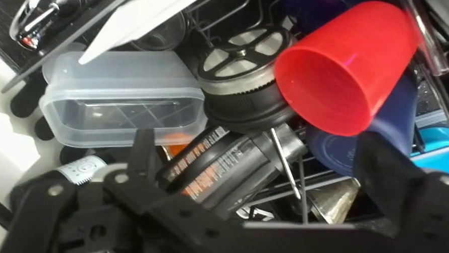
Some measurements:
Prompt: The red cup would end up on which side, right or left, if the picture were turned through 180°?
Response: left

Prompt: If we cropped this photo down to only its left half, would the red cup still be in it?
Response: no

